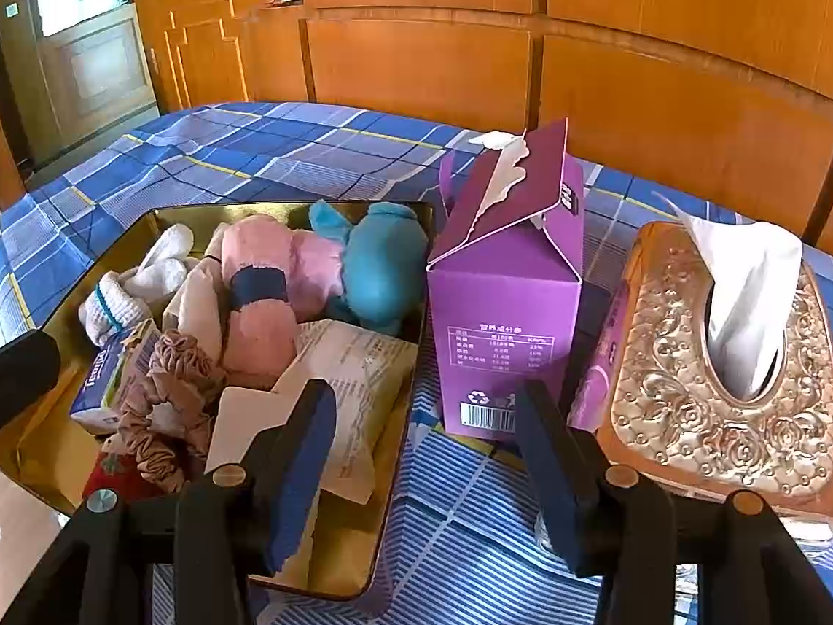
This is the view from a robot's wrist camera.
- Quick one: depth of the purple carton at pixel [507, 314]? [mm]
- 173 millimetres.
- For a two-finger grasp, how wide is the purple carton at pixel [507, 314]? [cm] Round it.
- 6 centimetres.
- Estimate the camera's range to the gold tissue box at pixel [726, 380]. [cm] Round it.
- 14 centimetres.
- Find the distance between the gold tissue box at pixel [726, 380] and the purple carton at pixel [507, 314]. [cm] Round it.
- 9 centimetres.
